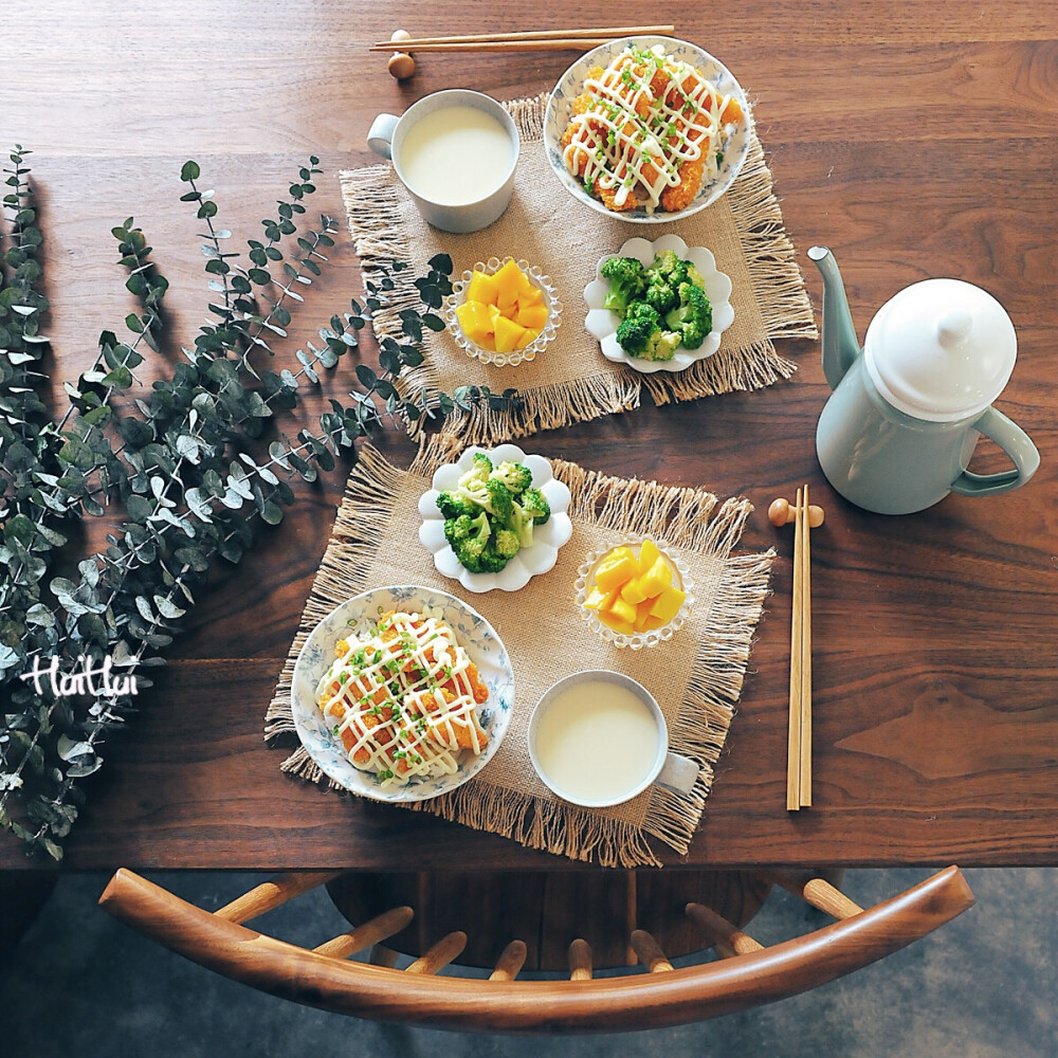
**Question:** Guess how far the point at (x=214, y=434) is from the lens. Answer in m.
**Answer:** 1.119

**Question:** Could you work out the distance between the white ceramic mug at (x=661, y=764) and the blue floral patterned plate at (x=368, y=613)? Answer in m.
**Answer:** 0.230

**Question:** How far is the wooden chopstick at (x=796, y=676) from the light blue teapot at (x=916, y=395)? Answer in m.
**Answer:** 0.232

